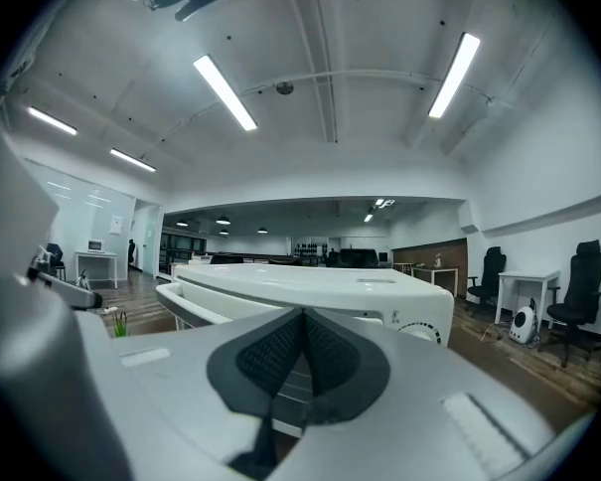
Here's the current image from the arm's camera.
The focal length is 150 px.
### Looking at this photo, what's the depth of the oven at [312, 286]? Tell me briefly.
Along the camera's viewing axis, the oven at [312, 286] is 0.15m out.

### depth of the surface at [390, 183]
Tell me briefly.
In this image, the depth of the surface at [390, 183] is roughly 2.32m.

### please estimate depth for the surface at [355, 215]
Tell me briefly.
The estimated depth of the surface at [355, 215] from the camera is 4.24m.

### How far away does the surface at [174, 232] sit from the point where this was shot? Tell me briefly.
The depth of the surface at [174, 232] is 4.55m.

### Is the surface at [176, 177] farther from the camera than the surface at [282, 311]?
Yes.

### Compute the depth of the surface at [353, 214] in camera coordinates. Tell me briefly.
In this image, the depth of the surface at [353, 214] is roughly 4.25m.

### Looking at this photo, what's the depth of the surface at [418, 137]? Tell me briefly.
The z-distance from the camera to the surface at [418, 137] is 1.85m.

